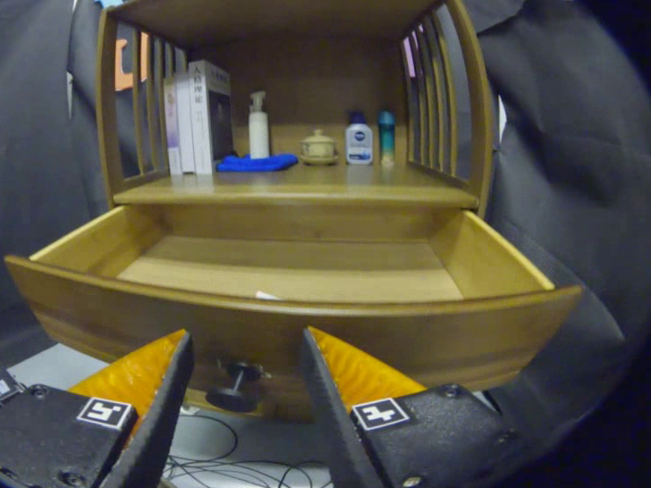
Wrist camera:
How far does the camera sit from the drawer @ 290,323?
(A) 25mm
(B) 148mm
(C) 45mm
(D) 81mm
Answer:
(B)
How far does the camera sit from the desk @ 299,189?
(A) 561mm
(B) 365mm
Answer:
(B)
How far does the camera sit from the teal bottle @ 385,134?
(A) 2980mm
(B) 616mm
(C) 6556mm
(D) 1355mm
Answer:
(B)
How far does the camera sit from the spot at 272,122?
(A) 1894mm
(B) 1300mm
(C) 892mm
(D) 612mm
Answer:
(D)
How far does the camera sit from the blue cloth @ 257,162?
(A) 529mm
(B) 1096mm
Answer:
(A)
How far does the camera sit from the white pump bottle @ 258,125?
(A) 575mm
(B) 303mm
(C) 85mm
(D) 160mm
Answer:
(A)
